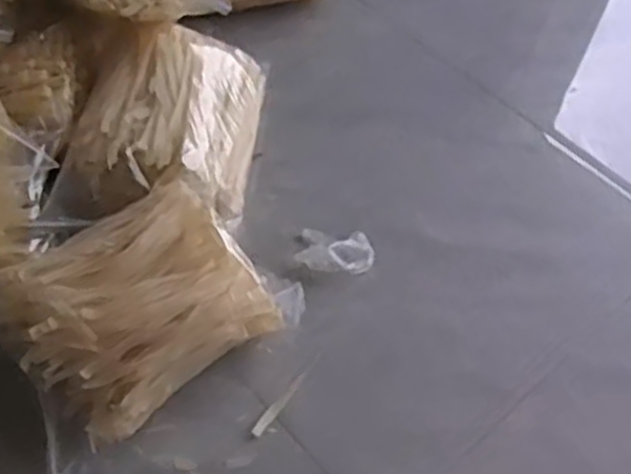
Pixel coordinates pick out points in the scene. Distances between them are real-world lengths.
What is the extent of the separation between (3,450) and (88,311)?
0.367m

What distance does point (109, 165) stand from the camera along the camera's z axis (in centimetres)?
142.0

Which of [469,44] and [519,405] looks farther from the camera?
[469,44]

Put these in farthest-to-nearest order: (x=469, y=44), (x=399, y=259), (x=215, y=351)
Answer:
(x=469, y=44)
(x=399, y=259)
(x=215, y=351)

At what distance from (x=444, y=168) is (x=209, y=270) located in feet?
1.777

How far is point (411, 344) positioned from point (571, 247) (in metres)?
0.377

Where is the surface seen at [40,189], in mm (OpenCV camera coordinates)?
(-483, -83, 1387)

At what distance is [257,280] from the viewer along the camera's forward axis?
1.309m

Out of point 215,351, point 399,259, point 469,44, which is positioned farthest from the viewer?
point 469,44

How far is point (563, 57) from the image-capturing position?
2226 mm

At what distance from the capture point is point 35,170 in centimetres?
137.6

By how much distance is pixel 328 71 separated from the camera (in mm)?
1830

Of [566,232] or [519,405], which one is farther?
[566,232]

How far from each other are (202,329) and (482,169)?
62.9 centimetres

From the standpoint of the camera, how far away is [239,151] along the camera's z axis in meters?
1.532

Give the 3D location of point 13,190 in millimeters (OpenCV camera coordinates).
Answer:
(-527, -81, 1370)

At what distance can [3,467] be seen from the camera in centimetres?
137.4

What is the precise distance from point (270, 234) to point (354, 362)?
29.6cm

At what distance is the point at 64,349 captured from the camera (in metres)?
1.194

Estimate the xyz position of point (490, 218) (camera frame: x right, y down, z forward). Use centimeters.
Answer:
(31.6, -3.5, 154.7)

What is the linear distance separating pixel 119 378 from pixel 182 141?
459 millimetres

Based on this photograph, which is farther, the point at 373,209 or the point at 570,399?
the point at 373,209

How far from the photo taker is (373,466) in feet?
4.420
